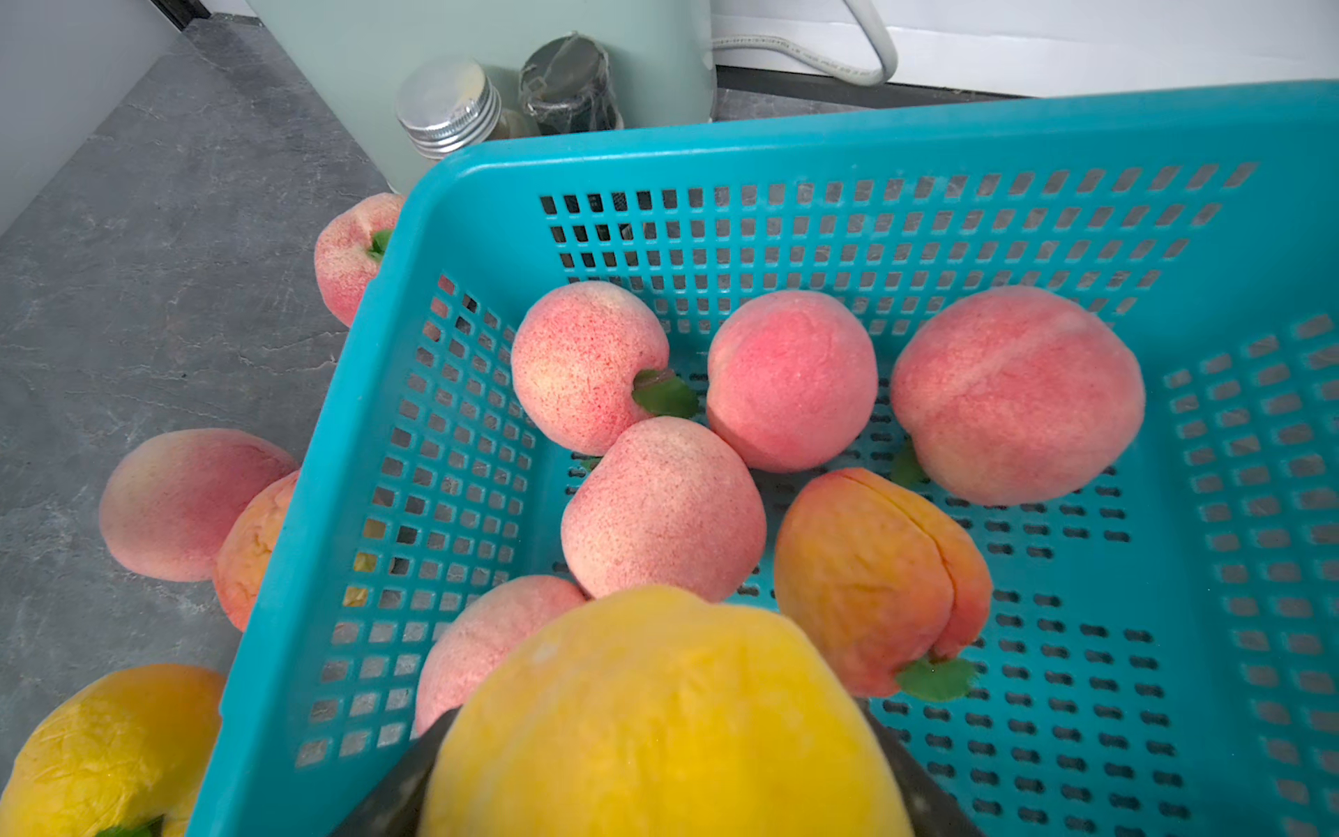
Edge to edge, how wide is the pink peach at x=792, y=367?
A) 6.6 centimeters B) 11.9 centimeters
A

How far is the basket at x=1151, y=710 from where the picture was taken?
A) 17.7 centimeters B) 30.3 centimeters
A

